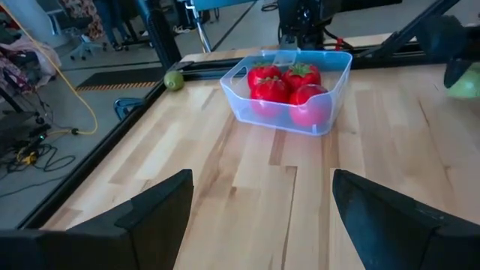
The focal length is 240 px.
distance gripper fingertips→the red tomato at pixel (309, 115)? Approximately 0.273 m.
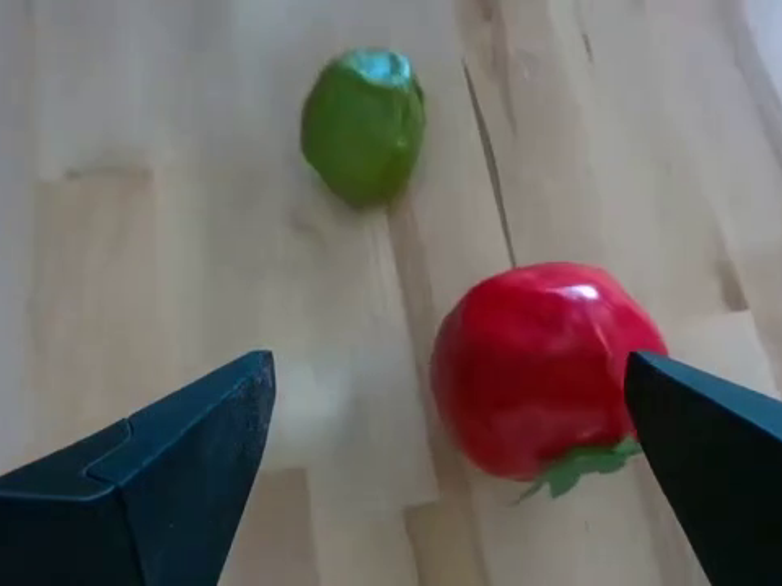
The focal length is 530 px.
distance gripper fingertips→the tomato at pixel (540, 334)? Approximately 0.033 m.
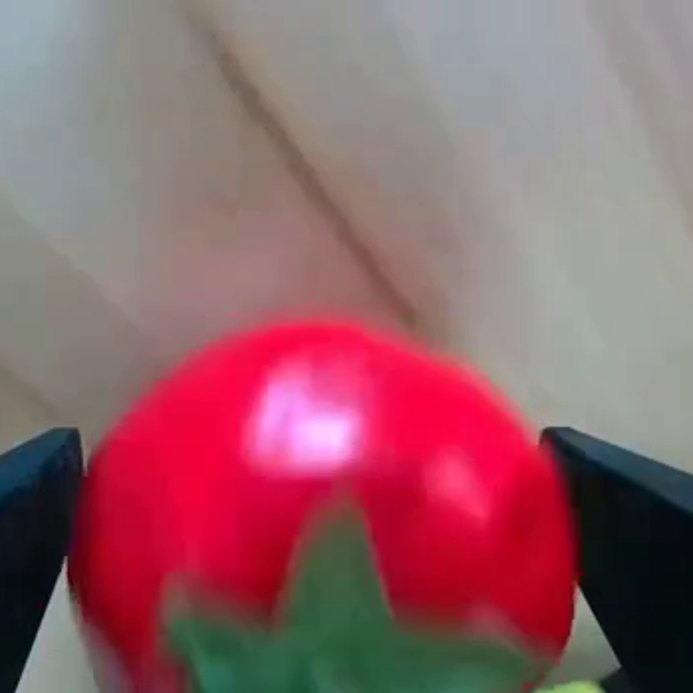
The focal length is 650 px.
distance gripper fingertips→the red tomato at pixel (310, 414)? Approximately 0.025 m.
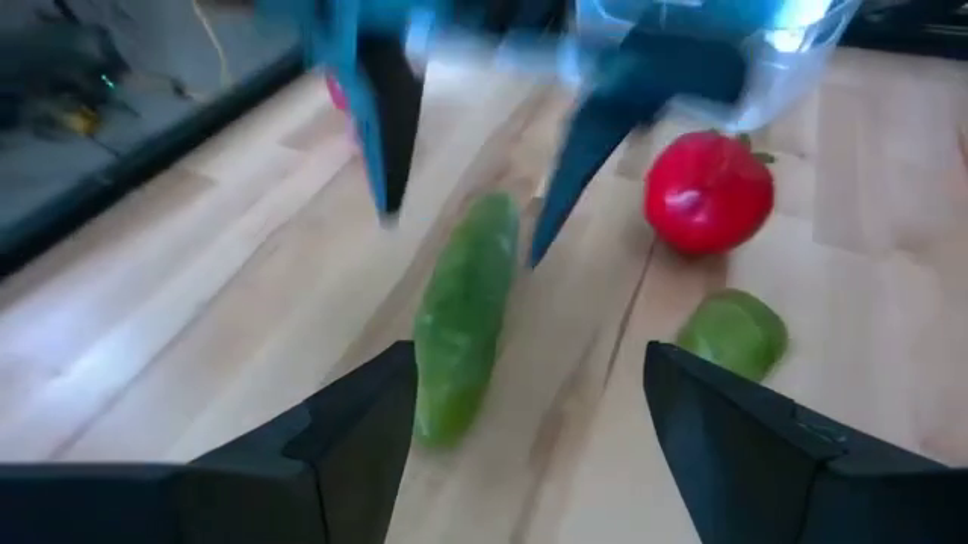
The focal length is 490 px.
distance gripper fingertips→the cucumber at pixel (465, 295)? Approximately 0.125 m.
